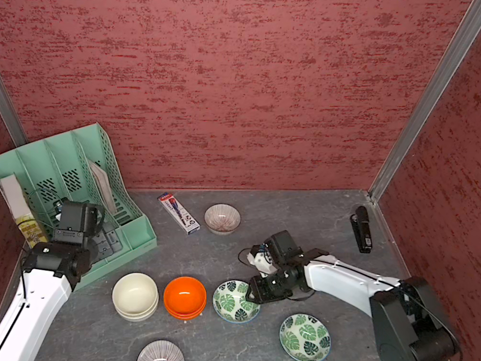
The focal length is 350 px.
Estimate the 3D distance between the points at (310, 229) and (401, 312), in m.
0.66
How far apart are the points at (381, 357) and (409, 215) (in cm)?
71.2
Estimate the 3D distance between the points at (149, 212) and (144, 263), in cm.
19.8
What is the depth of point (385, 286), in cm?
53.2
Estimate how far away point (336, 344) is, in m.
0.89
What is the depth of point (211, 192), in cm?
123.9
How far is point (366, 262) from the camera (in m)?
1.05
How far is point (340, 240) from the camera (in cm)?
110.8
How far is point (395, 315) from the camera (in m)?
0.49
